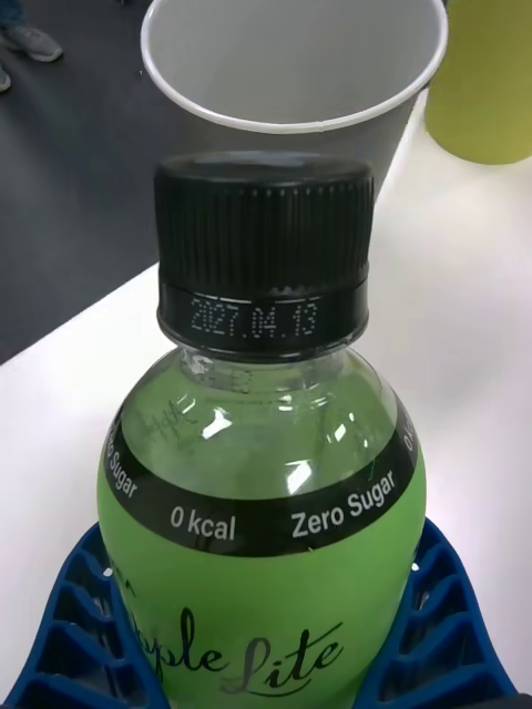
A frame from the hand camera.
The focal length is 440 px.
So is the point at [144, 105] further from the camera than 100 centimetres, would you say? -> Yep
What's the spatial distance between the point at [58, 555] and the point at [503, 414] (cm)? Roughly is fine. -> 43
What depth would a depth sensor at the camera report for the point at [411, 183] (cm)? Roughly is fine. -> 53
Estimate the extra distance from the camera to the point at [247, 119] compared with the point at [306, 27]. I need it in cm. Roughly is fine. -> 7
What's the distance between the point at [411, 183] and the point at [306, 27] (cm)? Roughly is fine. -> 22
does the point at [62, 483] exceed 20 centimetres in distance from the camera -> Yep
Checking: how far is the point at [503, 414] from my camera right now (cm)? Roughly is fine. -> 42
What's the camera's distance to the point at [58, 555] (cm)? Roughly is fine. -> 38
